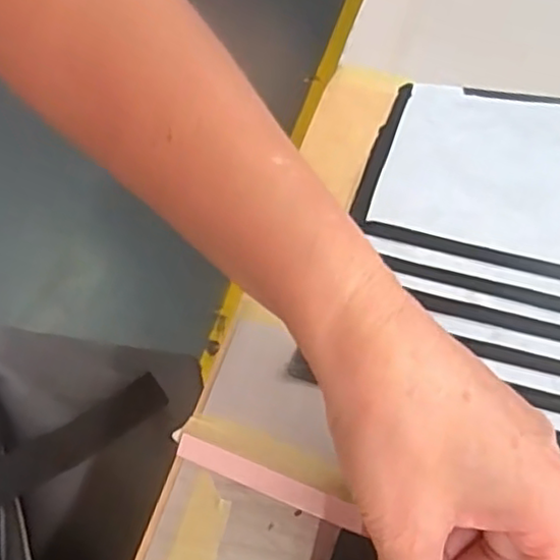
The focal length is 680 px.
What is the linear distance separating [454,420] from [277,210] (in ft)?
0.28

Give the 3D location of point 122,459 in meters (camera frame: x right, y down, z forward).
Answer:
(-0.094, 0.109, 0.416)

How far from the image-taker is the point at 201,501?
0.29m

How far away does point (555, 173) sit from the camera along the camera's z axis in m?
0.37

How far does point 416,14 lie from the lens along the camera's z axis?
33.95 inches

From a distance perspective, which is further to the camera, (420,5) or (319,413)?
(420,5)

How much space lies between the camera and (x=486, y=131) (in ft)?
1.29

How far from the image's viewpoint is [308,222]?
0.22m

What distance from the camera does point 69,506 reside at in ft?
1.29

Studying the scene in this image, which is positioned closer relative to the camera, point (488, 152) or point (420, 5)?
point (488, 152)

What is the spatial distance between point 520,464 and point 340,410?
0.192ft

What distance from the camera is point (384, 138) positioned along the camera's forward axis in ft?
1.33

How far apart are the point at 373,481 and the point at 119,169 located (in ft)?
0.51

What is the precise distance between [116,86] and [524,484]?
0.625ft

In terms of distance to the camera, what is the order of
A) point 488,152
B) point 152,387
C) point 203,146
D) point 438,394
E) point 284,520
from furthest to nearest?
point 152,387 > point 488,152 > point 284,520 > point 203,146 > point 438,394

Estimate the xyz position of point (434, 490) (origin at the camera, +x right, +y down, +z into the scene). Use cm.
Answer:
(4.7, 6.4, 20.0)

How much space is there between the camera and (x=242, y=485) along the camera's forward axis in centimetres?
29.1

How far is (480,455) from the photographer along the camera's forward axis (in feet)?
0.66

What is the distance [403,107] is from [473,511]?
270 millimetres

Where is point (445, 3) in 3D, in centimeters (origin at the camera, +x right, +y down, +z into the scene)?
(20.5, -34.2, 83.4)

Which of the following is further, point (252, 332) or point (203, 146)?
point (252, 332)

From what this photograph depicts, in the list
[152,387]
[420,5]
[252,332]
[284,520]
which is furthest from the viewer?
[420,5]

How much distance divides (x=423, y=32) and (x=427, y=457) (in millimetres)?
780
